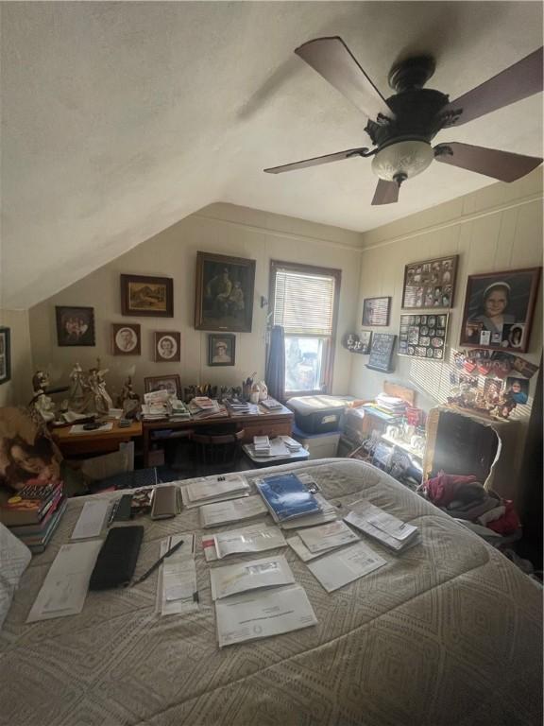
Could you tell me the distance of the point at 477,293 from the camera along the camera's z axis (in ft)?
7.11

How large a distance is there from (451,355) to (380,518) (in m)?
1.76

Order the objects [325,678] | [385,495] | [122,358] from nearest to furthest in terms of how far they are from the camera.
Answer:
1. [325,678]
2. [385,495]
3. [122,358]

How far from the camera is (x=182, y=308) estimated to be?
264 cm

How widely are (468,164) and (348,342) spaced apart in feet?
7.24

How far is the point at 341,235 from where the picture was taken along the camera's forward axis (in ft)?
10.5

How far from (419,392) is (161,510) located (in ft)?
8.00

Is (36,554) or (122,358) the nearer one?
(36,554)

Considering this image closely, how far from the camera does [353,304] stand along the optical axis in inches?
133

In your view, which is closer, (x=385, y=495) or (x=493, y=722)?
(x=493, y=722)

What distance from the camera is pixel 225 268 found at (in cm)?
272

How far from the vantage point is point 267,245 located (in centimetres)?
289

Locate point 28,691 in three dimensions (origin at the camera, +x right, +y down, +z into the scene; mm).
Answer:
(-522, 705, 589)

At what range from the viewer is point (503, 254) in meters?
2.03

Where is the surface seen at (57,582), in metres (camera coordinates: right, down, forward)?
(-0.66, 0.67, 0.84)

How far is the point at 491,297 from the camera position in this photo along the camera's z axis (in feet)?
6.81

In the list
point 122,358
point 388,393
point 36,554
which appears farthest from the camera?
point 388,393

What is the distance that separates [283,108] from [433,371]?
2283 millimetres

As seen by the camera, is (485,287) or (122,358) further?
(122,358)

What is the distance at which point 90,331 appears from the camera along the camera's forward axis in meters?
2.37

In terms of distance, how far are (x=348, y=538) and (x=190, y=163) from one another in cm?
173

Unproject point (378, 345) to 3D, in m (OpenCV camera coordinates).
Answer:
(1.18, -0.19, 3.04)

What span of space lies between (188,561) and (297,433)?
2.00 metres
